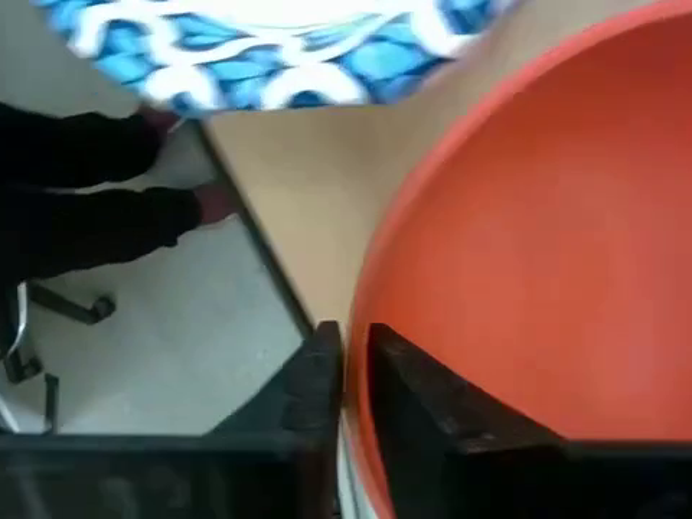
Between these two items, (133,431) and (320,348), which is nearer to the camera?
(320,348)

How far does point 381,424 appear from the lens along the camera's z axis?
9.0cm

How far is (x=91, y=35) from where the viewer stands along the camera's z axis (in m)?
0.121

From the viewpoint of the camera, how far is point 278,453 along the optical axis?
0.113 feet

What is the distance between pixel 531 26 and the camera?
0.541 feet

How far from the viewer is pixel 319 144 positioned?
185mm

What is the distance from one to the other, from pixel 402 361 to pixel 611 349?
0.100m

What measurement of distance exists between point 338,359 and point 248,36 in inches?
3.91

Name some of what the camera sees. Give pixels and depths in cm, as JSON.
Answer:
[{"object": "shelf", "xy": [306, 159], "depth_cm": 18.7}]

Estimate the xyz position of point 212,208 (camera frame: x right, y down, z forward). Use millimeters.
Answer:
(-308, -117, 1041)

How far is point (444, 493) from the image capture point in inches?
2.40

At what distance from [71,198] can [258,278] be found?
0.481m

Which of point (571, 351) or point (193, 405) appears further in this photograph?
point (193, 405)

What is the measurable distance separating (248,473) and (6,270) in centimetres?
72.4

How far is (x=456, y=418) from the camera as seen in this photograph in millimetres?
63

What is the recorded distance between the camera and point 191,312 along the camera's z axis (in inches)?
46.82

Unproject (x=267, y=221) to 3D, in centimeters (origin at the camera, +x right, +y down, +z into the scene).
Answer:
(-3.4, -1.6, 19.7)

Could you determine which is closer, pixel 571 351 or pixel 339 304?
pixel 571 351
